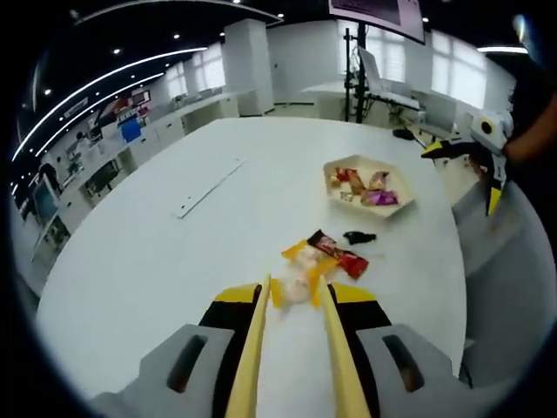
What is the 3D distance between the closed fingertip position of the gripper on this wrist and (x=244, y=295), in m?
0.043

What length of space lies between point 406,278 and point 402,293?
2.8cm

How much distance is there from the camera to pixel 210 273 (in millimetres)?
259

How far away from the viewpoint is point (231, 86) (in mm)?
3704

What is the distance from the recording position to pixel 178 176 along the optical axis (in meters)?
0.515

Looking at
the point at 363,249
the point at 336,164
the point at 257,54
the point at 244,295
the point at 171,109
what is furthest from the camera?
the point at 257,54

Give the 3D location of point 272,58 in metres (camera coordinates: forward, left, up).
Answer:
(3.596, 0.492, 3.791)

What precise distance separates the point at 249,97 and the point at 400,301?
177.13 inches

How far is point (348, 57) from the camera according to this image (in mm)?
1228

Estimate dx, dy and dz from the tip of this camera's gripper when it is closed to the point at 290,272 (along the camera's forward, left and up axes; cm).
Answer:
(13.3, 0.0, -4.5)

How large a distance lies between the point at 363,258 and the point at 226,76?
5004 mm

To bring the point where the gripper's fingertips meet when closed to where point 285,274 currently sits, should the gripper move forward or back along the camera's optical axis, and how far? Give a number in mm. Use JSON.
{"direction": "forward", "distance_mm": 130}

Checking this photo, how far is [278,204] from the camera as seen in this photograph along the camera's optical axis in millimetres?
372

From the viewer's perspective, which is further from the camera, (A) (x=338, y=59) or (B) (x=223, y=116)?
(A) (x=338, y=59)

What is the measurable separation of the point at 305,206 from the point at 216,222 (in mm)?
181

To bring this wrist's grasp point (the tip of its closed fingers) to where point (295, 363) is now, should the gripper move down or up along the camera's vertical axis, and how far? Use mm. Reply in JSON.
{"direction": "down", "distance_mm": 134}

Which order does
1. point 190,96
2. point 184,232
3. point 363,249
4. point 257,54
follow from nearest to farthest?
1. point 363,249
2. point 184,232
3. point 257,54
4. point 190,96

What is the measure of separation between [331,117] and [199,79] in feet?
15.178

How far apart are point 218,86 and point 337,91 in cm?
391.9

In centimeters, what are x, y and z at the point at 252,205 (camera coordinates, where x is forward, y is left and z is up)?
(37.6, 8.1, 0.3)

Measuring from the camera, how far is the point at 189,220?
356 mm

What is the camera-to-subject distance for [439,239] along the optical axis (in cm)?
26.0

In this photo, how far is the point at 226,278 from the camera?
253 millimetres

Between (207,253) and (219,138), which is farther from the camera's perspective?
(219,138)

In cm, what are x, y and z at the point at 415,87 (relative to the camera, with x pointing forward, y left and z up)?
(283.0, -283.2, 271.9)

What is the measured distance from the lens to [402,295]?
0.204 m

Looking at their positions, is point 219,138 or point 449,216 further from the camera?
point 219,138
